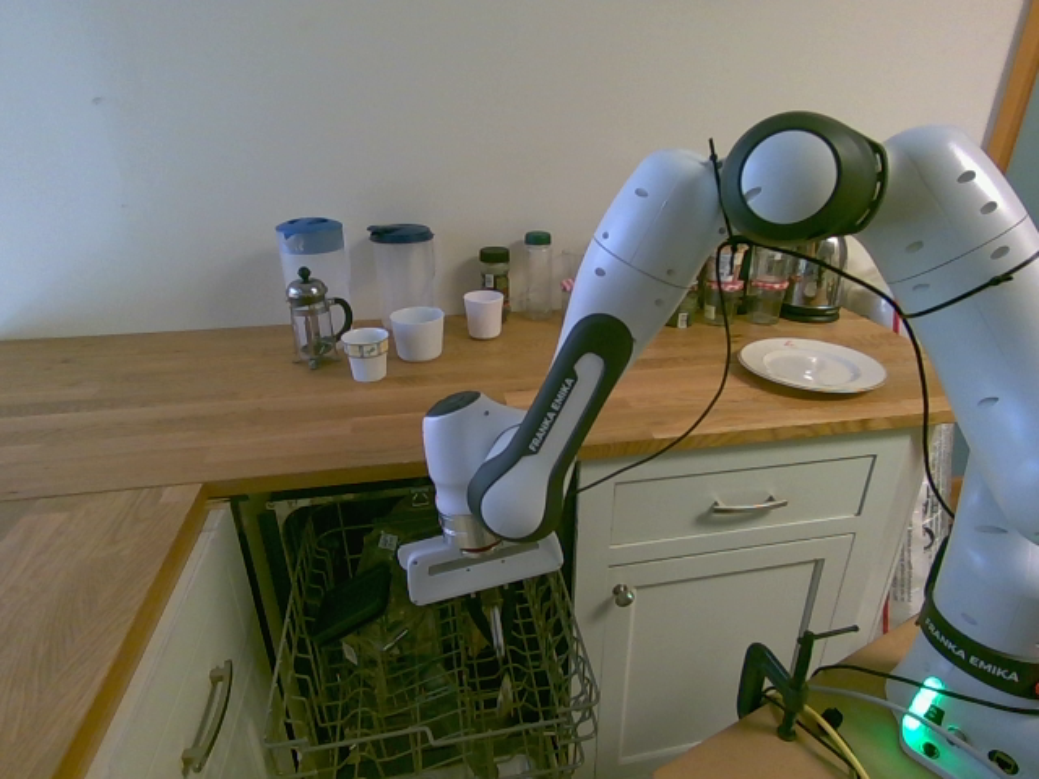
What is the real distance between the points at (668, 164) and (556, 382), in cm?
22.3
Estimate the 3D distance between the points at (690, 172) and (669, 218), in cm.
4.3
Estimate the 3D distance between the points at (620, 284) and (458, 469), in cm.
28.2
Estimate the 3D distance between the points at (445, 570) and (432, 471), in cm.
13.8
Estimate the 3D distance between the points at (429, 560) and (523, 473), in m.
0.232
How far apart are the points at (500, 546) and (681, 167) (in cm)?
48.6
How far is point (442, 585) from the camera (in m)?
0.810
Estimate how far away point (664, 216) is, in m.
0.588
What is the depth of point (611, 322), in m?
0.612
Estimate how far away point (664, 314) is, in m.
0.636
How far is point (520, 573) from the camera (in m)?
0.827
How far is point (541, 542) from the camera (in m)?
0.819
